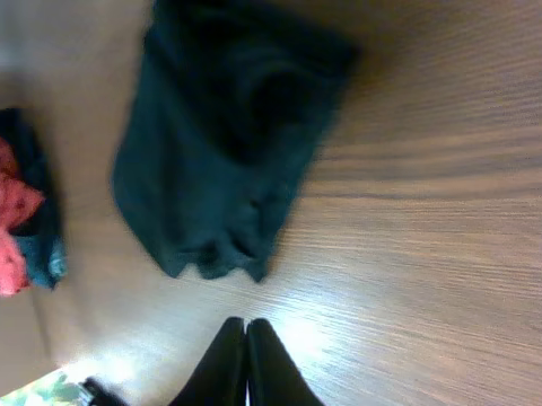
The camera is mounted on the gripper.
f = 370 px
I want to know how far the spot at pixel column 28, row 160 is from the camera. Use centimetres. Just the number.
54
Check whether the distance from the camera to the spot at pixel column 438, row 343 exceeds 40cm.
no
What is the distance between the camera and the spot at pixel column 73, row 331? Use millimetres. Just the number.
686
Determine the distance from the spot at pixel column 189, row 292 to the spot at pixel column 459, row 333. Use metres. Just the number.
0.23
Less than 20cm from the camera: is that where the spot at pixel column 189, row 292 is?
no
